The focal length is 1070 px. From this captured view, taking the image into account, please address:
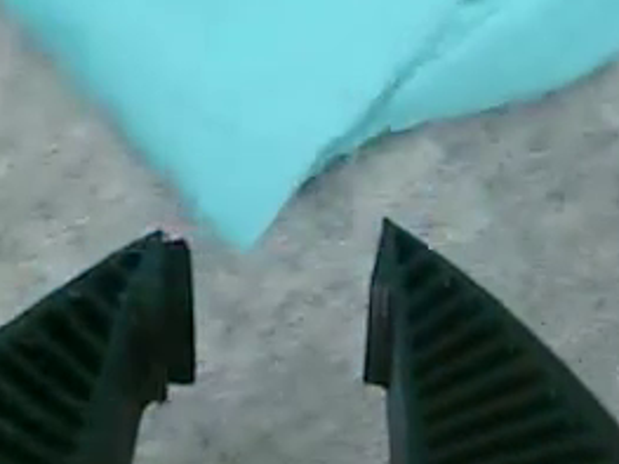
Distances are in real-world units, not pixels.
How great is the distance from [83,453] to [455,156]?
12.8 centimetres

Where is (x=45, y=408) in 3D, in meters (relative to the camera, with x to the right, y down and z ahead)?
(-0.025, 0.017, 0.103)

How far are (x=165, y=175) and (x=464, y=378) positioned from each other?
0.372 ft

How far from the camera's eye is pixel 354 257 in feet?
0.73

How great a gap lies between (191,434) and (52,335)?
5.27 inches

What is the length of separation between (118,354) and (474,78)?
11.3cm

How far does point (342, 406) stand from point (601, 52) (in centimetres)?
9.5

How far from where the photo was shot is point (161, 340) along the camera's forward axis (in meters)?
0.12

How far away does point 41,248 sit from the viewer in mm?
225

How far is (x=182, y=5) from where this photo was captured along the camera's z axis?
7.46 inches

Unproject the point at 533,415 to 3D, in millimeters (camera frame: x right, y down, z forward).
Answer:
(21, 17, 102)

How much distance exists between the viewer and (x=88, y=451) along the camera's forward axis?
0.10 meters

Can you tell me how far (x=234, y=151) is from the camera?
0.673 ft

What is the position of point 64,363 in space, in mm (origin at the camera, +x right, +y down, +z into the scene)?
(-25, 13, 108)

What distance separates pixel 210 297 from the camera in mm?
225

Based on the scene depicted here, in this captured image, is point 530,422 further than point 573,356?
No

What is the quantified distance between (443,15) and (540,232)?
0.05 metres

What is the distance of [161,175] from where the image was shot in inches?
8.39

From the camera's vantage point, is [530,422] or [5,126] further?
[5,126]

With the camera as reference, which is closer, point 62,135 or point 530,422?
point 530,422

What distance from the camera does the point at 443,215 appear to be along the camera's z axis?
0.22 meters
